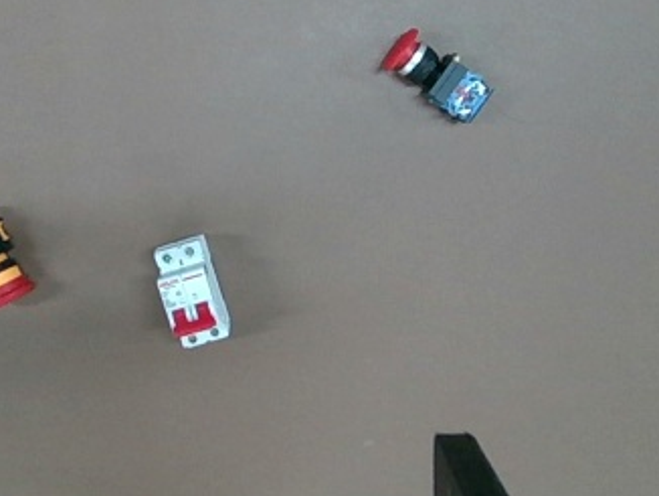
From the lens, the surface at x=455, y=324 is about 64.9 centimetres away.
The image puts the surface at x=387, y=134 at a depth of 61.7 centimetres.
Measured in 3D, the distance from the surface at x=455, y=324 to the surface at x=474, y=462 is 51.5 centimetres.
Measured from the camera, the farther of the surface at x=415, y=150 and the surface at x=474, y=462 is the surface at x=415, y=150.
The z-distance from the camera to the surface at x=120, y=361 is 63.3 centimetres.
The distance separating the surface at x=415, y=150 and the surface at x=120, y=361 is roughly 29.0 centimetres.
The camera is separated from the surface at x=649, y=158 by 63.6 centimetres.
